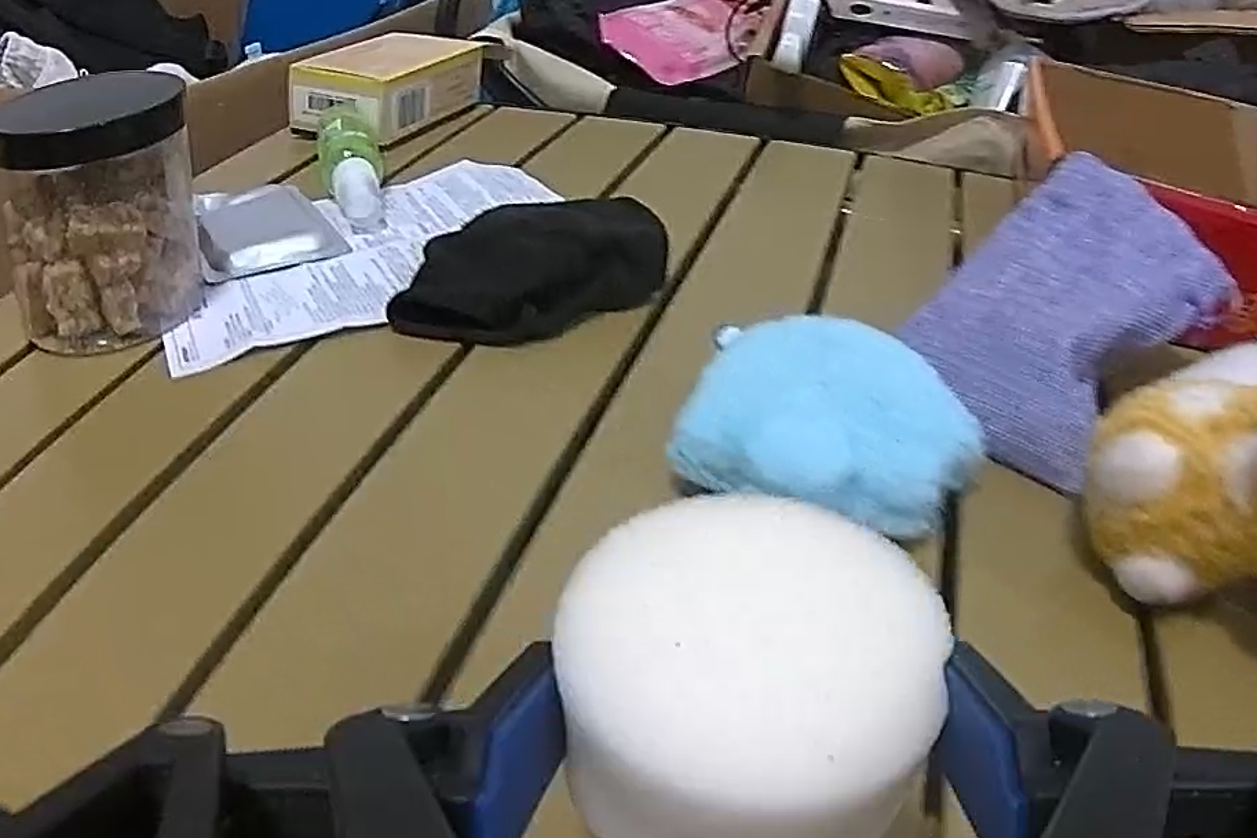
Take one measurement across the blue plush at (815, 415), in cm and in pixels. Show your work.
True size ≈ 9.0 cm
Edges: (695, 385), (983, 458)
Size in pixels = sqrt((983 - 695)^2 + (458 - 385)^2) = 297 px
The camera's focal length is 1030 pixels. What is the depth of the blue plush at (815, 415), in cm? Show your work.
Distance = focal length * true size / size in pixels = 1030 * 9.0 / 297 = 31.2 cm
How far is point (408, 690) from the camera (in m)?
0.234
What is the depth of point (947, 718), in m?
0.135
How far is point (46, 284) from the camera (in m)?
0.324
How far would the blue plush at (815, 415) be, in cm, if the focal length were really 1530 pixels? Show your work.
Distance = focal length * true size / size in pixels = 1530 * 9.0 / 297 = 46.4 cm
